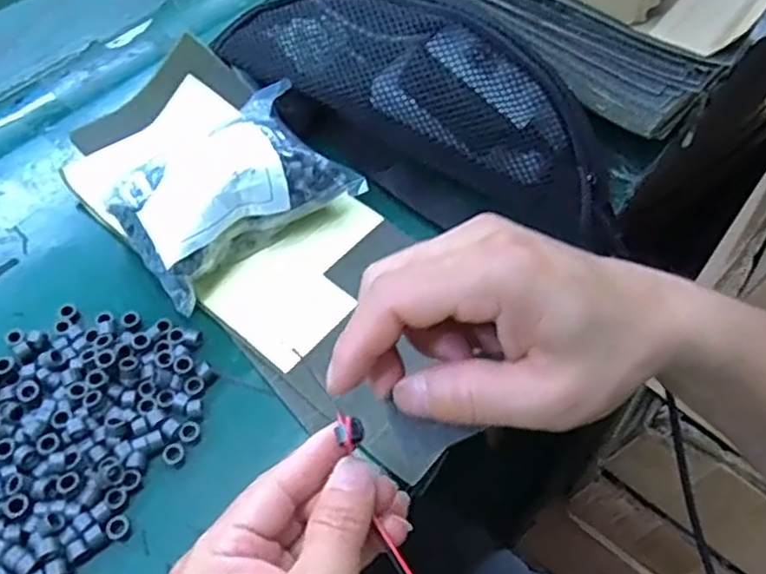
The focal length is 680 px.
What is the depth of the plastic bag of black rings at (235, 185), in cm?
42.1
